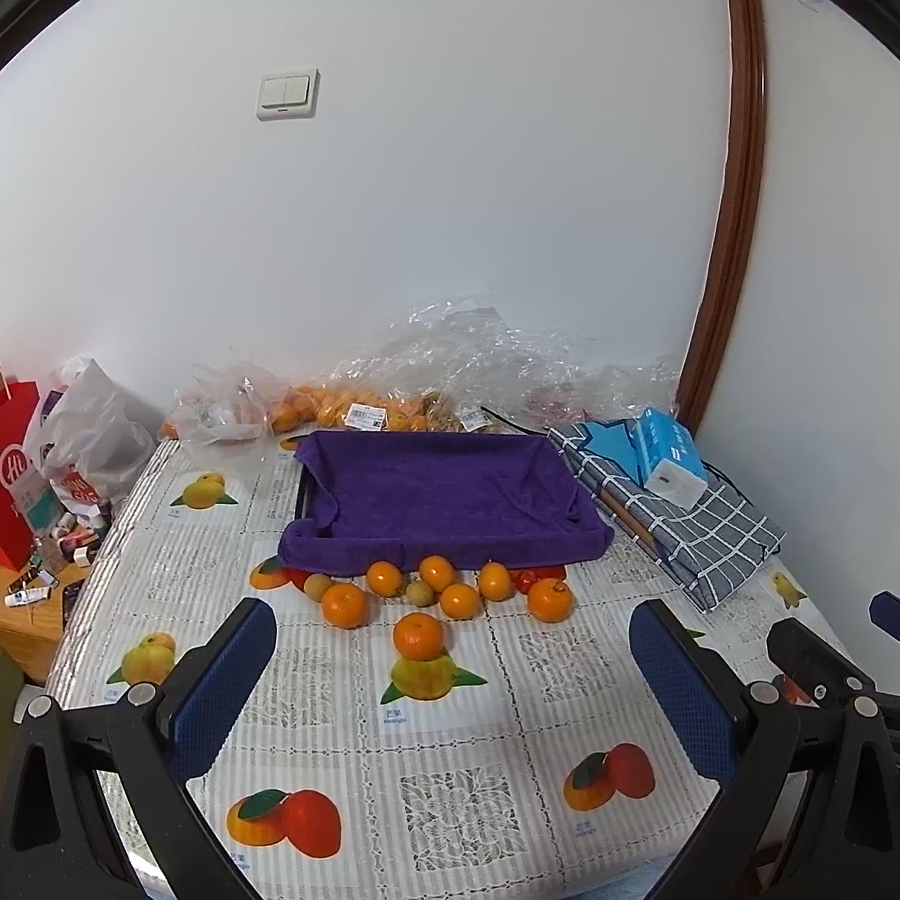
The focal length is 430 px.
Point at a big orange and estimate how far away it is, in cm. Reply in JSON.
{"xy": [417, 635], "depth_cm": 32.3}
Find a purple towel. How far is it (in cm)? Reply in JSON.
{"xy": [401, 498], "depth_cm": 49.8}
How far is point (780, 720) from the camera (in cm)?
5.2
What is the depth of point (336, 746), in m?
0.26
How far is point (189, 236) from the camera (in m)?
0.48
